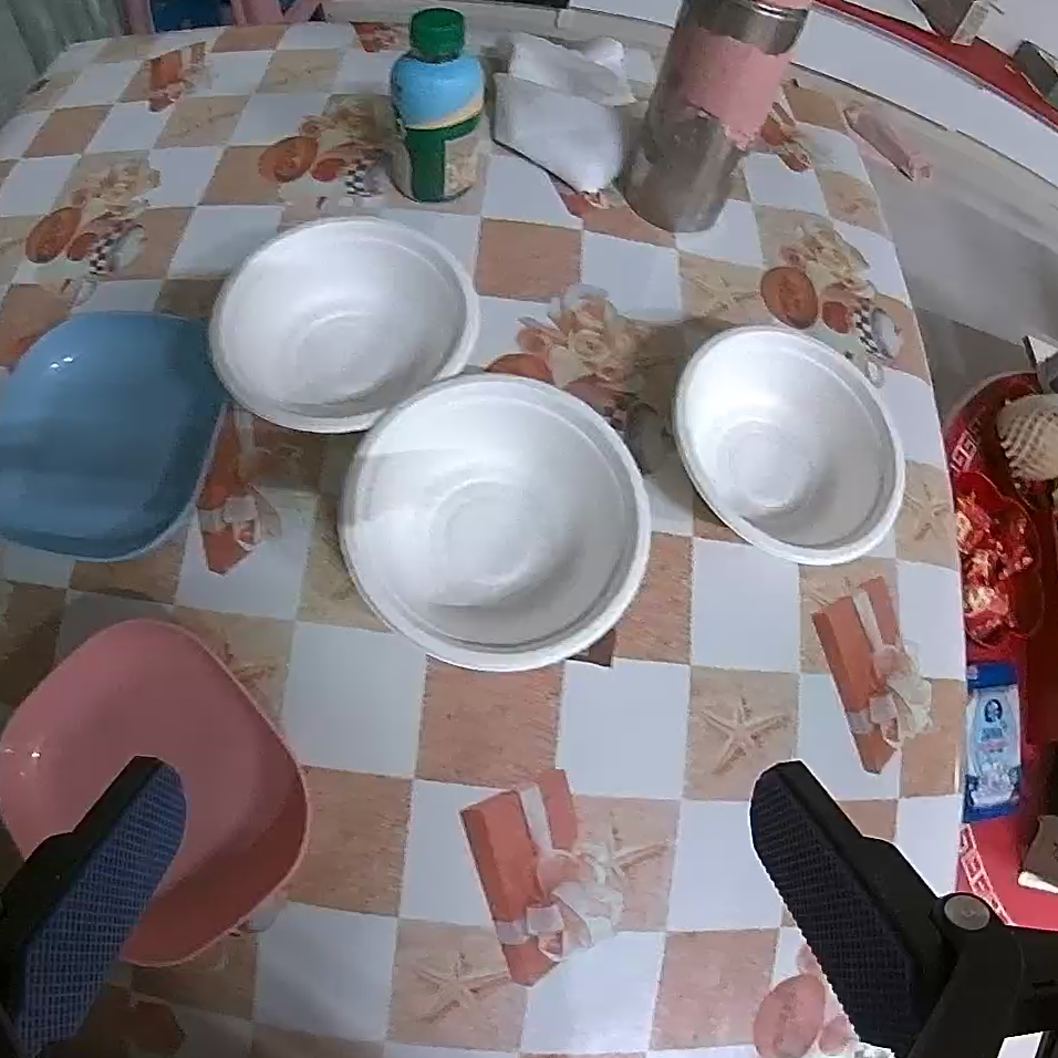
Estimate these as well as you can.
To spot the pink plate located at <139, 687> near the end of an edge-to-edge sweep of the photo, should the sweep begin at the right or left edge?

Right

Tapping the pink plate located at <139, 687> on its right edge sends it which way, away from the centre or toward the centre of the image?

Away from the centre

